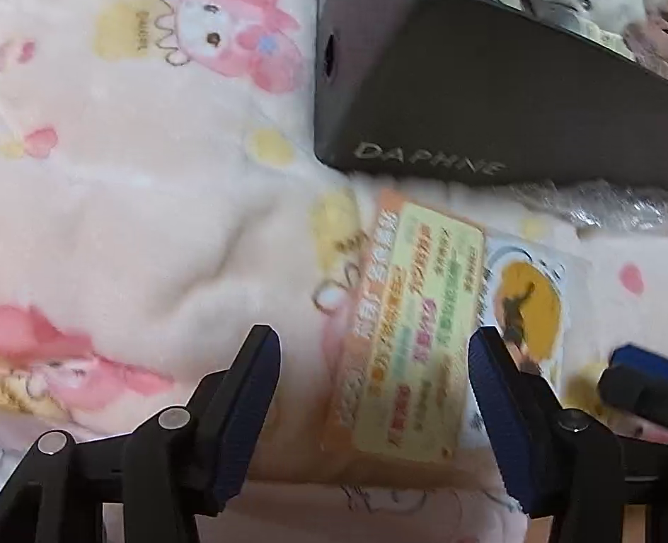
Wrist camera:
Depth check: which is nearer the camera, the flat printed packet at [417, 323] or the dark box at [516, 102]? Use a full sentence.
Checking the flat printed packet at [417, 323] against the dark box at [516, 102], the one with less depth is the dark box.

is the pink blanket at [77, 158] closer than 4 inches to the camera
No.

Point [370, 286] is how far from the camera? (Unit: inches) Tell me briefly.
In camera coordinates, point [370, 286] has a depth of 6.8 inches.

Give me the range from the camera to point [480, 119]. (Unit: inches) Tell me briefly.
In camera coordinates, point [480, 119] has a depth of 5.8 inches.

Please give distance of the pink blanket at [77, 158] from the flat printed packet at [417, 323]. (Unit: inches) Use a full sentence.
The pink blanket at [77, 158] and the flat printed packet at [417, 323] are 6.1 inches apart.

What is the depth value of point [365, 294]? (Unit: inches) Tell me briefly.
From the lens, point [365, 294] is about 6.8 inches away.

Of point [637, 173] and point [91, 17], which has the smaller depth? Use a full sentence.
Of the two, point [637, 173] and point [91, 17], the one nearest the camera is point [91, 17].

